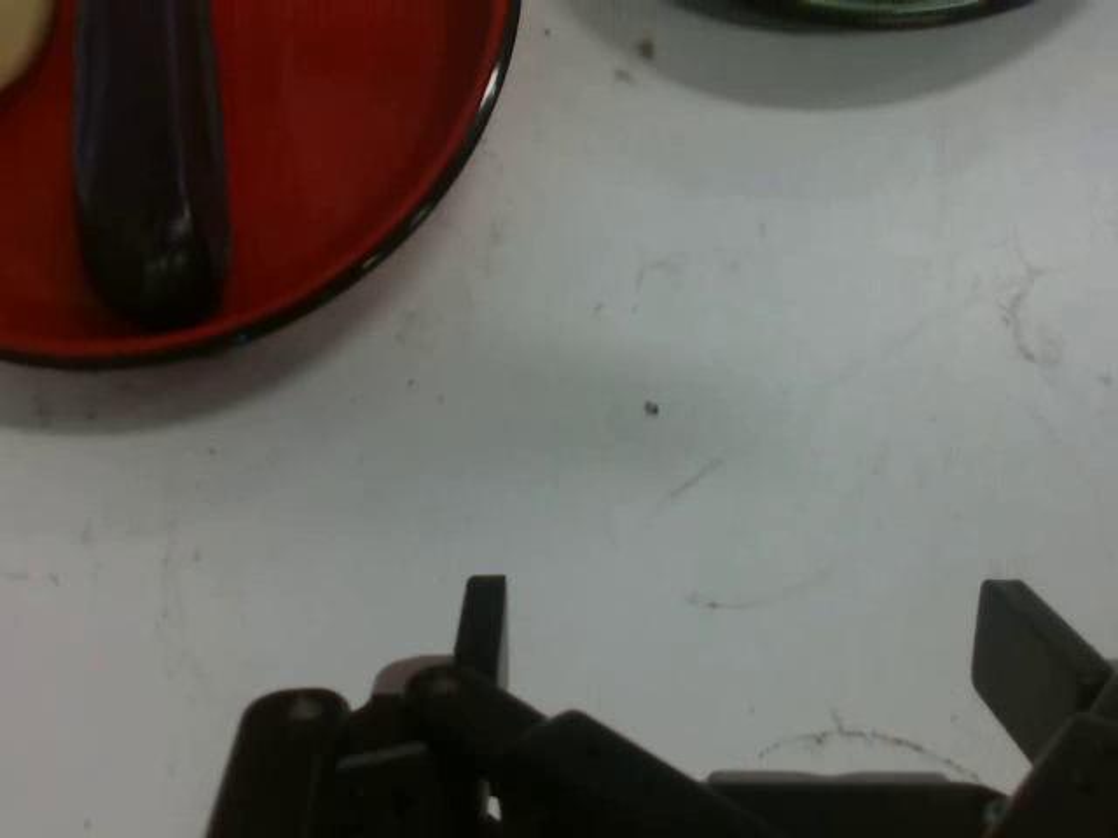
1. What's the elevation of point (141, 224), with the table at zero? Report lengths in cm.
3.6 cm
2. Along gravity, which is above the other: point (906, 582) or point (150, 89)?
point (150, 89)
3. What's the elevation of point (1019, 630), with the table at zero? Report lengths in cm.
15.4 cm
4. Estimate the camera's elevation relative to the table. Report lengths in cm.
31.6 cm
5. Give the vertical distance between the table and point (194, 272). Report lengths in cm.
2.7 cm
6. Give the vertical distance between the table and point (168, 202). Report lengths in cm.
3.5 cm
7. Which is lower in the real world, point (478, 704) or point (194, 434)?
point (194, 434)
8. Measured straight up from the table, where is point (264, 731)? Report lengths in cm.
19.7 cm
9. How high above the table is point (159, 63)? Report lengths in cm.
2.8 cm
